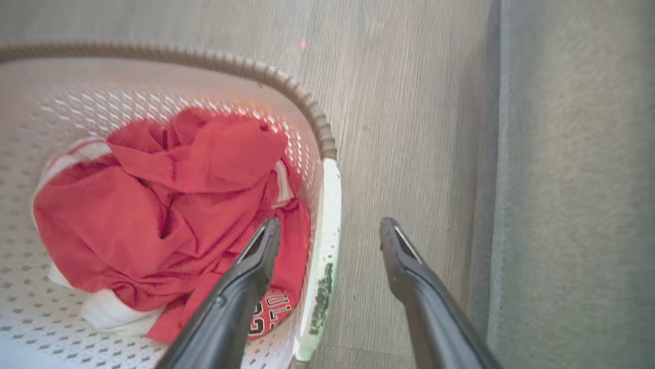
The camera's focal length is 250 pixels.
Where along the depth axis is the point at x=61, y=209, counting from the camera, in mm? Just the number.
219
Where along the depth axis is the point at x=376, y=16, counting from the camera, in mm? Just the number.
333
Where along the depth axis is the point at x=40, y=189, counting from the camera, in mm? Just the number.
220
